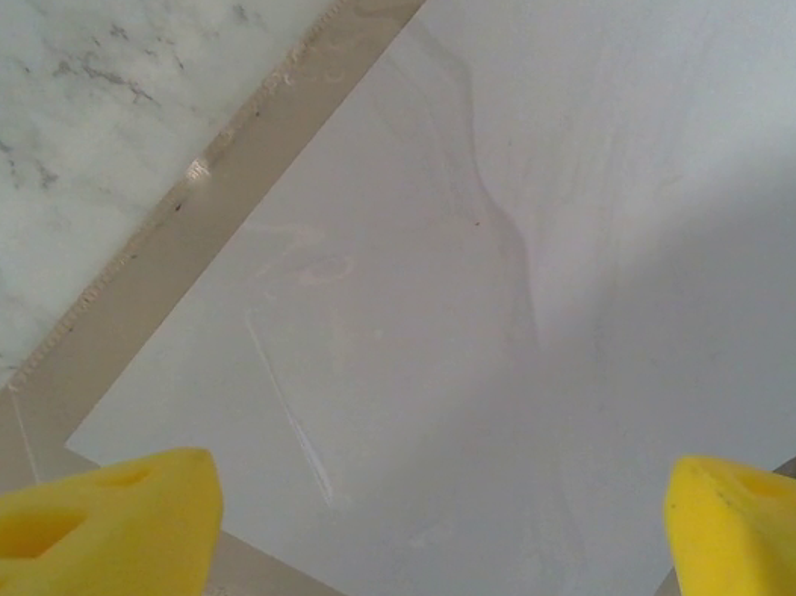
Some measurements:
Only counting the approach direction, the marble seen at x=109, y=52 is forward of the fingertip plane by 3.4 inches.
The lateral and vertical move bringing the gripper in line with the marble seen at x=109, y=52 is 3.3 inches to the left and 2.1 inches up.
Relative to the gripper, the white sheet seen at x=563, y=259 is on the right.
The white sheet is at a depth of 7.9 inches.
